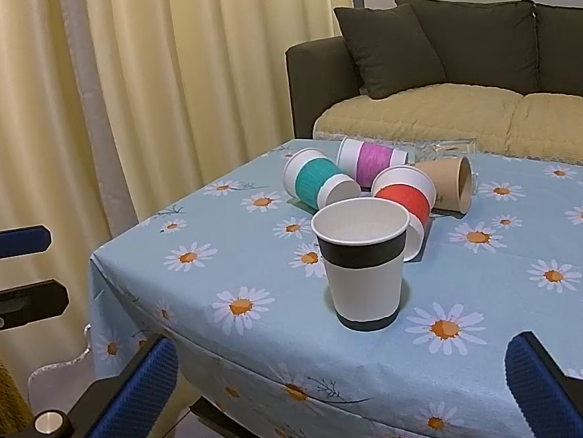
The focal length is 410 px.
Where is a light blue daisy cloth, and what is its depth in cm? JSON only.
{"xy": [408, 416], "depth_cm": 27.9}
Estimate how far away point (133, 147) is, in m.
0.984
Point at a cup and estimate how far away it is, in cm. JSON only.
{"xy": [360, 232], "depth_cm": 29.4}
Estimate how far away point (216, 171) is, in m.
1.243
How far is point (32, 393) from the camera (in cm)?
76.8
